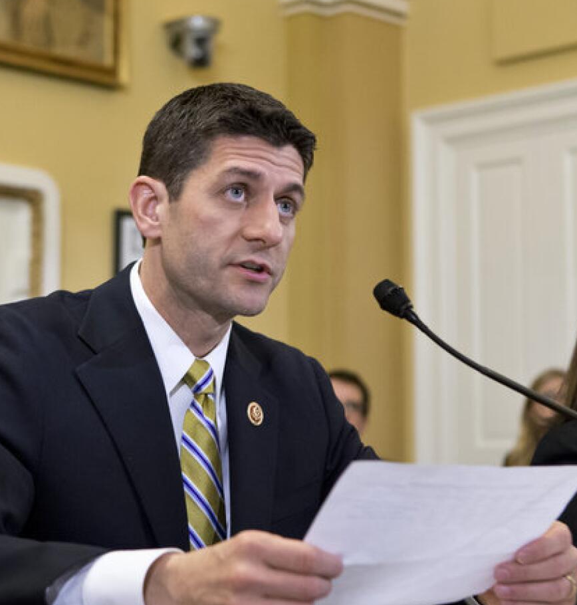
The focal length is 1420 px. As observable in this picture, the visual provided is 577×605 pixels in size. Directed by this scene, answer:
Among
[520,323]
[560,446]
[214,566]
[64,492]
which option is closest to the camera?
[214,566]

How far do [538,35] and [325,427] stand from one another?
4.22m

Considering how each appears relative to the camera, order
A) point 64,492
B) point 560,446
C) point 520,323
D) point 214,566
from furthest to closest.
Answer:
point 520,323, point 560,446, point 64,492, point 214,566

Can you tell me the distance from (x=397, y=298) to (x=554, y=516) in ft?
1.92

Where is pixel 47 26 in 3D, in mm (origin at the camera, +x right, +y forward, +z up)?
(-959, 5648, 1096)

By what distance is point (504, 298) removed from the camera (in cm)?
633

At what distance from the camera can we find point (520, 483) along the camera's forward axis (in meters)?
1.44

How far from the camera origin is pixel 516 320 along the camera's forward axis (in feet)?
20.6

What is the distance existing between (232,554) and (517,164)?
516 cm

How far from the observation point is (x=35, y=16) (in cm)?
561

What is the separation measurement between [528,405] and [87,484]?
329 cm

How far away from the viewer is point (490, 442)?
20.8 ft

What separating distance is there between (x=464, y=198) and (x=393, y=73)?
2.28 feet

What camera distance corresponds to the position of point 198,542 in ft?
6.42

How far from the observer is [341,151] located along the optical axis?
21.1 feet

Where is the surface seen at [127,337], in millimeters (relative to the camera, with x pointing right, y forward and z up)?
(-233, 2066, -51)

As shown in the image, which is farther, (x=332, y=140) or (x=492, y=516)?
(x=332, y=140)

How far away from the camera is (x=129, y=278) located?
2.19m

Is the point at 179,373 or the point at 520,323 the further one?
the point at 520,323

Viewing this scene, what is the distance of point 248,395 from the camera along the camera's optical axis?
6.98 ft

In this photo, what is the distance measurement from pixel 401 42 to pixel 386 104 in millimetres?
317

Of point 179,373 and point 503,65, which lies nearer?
point 179,373

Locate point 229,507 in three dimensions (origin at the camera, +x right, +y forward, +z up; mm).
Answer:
(-83, 2004, -289)
